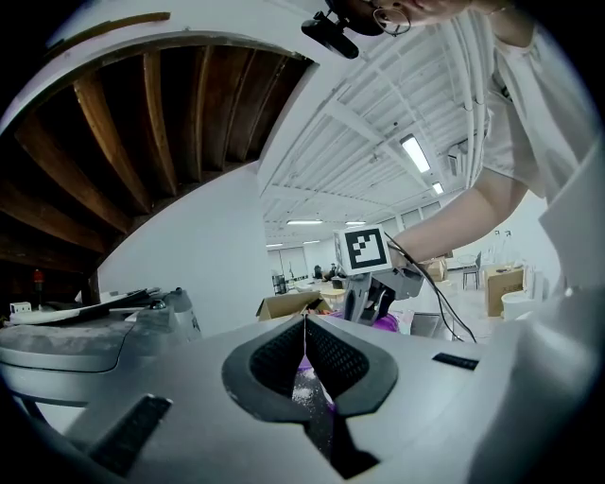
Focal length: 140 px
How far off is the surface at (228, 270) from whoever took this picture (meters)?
1.36 metres.
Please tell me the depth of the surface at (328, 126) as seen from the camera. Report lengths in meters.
1.45 metres.
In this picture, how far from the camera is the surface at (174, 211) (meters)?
1.07 metres.
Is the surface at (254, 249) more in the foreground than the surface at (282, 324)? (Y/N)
N.
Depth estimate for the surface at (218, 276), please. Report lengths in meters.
1.28 metres.
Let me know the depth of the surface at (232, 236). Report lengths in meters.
1.44 metres.
